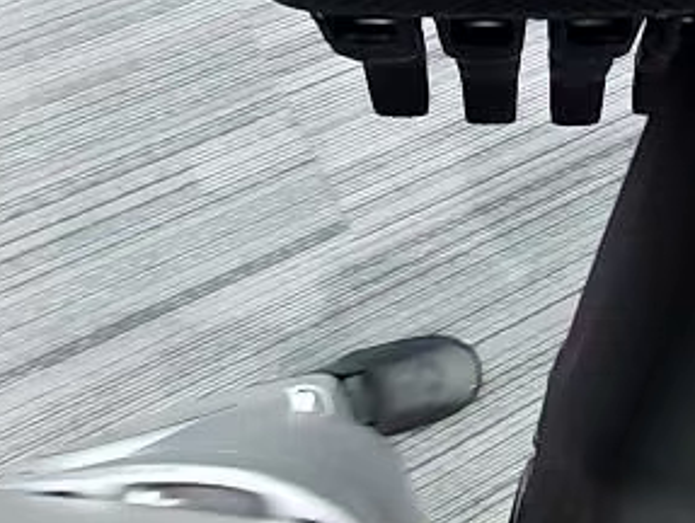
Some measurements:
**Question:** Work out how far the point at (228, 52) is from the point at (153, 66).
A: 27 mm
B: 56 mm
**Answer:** B

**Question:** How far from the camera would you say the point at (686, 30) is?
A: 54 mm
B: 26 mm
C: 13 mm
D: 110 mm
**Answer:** A

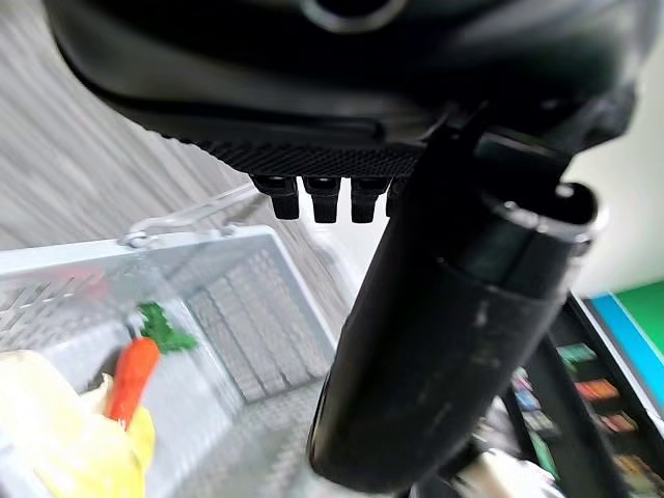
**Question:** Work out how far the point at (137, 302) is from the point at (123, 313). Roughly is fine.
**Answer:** 24 mm

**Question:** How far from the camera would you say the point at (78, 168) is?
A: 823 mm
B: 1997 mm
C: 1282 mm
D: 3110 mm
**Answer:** A

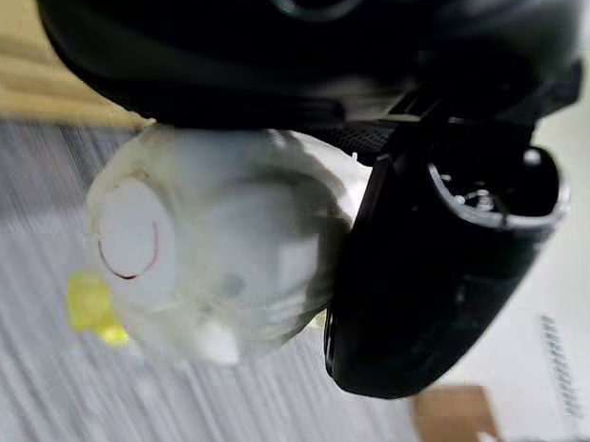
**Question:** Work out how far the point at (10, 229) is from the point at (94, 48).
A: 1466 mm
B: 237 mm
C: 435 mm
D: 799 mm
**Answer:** D

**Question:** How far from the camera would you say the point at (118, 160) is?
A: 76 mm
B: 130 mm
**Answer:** A

